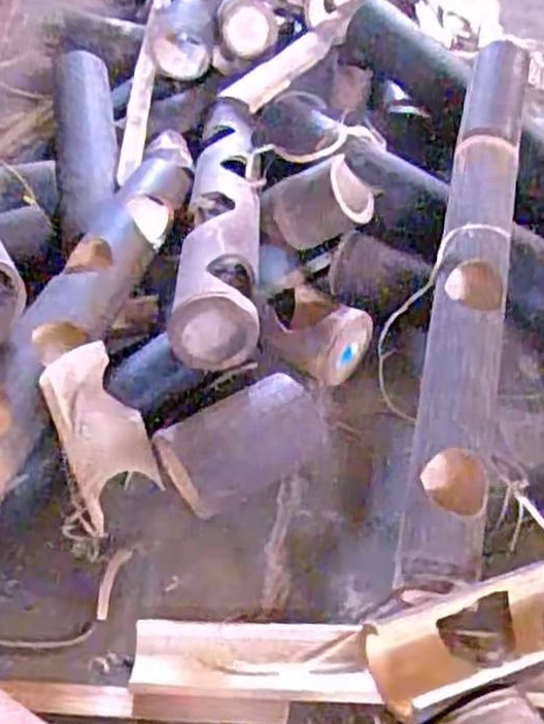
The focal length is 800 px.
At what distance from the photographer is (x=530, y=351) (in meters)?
0.844

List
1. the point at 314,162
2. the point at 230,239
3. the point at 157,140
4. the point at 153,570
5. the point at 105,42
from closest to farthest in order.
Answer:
1. the point at 153,570
2. the point at 230,239
3. the point at 314,162
4. the point at 157,140
5. the point at 105,42

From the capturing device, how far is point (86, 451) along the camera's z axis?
672mm

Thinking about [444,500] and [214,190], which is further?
[214,190]

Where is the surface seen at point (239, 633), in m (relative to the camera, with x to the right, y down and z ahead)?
(-0.026, 0.209, 0.624)

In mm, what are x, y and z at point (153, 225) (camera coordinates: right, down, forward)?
(-133, -153, 881)

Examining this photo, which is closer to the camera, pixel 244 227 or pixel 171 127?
pixel 244 227

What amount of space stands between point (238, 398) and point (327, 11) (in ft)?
2.761

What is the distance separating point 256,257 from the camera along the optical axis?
778 millimetres

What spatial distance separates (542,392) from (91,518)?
1.510 feet

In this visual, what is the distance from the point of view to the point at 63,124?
1065 millimetres

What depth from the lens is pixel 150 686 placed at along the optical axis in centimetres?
59.2

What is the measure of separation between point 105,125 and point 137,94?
84 millimetres

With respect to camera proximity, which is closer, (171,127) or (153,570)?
(153,570)

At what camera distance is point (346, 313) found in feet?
2.548

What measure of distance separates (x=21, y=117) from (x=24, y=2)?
0.424 m

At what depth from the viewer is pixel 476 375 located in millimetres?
734

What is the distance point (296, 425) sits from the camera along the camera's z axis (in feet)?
2.358

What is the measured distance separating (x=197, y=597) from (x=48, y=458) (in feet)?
0.558

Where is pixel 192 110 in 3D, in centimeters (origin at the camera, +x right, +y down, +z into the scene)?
(-10.5, -33.0, 103.7)

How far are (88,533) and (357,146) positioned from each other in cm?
49.4

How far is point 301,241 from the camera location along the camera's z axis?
91.9cm

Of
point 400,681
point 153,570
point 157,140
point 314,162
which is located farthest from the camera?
point 157,140
